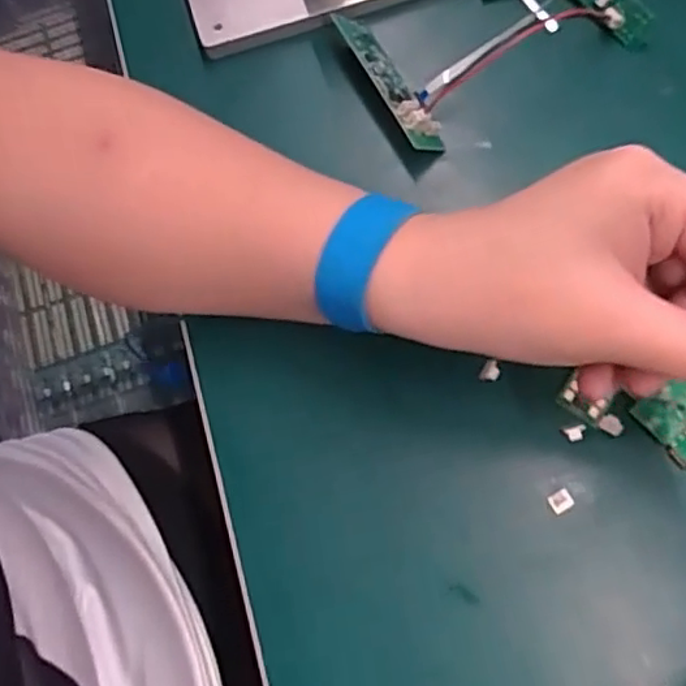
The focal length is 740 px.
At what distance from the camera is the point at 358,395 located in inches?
11.60

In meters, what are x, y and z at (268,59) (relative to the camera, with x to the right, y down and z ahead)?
(-0.037, -0.142, 0.357)

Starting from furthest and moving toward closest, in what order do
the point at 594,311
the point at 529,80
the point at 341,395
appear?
the point at 529,80
the point at 341,395
the point at 594,311

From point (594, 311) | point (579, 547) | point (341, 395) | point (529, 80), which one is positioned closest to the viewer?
point (594, 311)

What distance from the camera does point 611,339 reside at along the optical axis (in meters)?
0.21

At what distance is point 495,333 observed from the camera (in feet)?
0.72

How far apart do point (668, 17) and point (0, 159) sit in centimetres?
29.8

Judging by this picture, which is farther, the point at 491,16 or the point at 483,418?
the point at 491,16

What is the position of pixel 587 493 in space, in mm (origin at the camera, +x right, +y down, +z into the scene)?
(90, 54, 273)

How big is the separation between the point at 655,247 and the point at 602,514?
11.1cm

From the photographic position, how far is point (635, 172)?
19.8 cm

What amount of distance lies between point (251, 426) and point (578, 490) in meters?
0.12

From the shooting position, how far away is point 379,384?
0.29 metres

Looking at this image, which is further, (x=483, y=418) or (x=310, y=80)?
(x=310, y=80)

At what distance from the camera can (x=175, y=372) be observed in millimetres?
672

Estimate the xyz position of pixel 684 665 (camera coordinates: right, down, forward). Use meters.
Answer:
(0.113, 0.105, 0.250)

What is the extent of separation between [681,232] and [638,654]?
0.14 meters

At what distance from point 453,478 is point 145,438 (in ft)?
0.88

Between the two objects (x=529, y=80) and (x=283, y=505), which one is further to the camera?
(x=529, y=80)

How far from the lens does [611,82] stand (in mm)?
331

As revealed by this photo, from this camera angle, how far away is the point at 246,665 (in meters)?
0.46

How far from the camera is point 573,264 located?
204 millimetres
